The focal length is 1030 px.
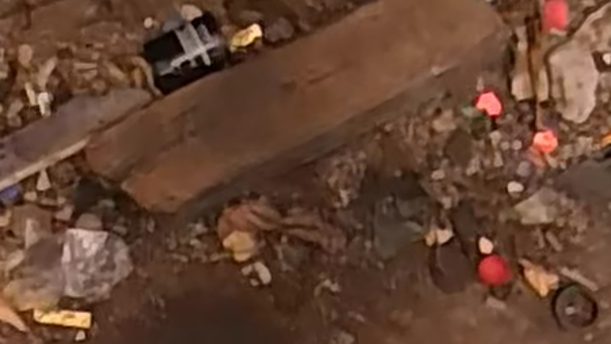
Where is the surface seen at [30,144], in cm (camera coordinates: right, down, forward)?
(-28.6, -2.8, 104.9)

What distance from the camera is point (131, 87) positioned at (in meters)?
1.10

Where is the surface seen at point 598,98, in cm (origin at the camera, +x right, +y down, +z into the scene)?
(32.2, -8.3, 119.0)

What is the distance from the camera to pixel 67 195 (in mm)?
1114

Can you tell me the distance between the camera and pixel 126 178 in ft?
3.44

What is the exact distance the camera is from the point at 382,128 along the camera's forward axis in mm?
1162

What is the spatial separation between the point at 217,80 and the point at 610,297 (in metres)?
0.47

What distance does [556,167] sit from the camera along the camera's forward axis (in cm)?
117.3

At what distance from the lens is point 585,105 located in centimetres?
118.5

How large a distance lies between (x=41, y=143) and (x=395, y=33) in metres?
0.39

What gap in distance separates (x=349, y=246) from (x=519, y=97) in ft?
0.83

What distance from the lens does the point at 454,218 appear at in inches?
45.20

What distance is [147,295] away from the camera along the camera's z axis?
3.573 feet

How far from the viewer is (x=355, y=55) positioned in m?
1.09

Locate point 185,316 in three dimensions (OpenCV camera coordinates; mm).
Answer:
(-127, 151, 1087)

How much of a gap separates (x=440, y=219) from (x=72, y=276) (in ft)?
1.31

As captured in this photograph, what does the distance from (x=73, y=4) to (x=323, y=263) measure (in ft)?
1.28
